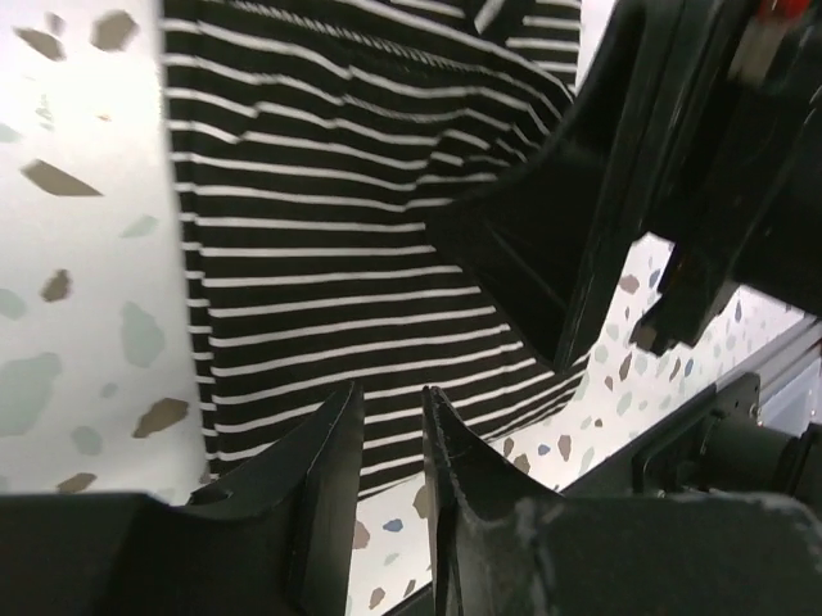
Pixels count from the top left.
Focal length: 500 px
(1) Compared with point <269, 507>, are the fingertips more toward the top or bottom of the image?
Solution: top
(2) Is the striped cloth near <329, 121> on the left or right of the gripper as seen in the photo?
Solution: left
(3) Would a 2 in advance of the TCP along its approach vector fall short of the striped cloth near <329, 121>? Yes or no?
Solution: yes
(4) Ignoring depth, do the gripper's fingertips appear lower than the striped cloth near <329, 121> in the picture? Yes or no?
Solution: yes
